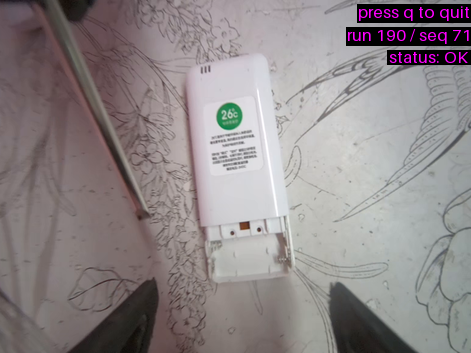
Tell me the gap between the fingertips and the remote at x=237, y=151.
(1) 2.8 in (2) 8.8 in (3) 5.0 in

(1)

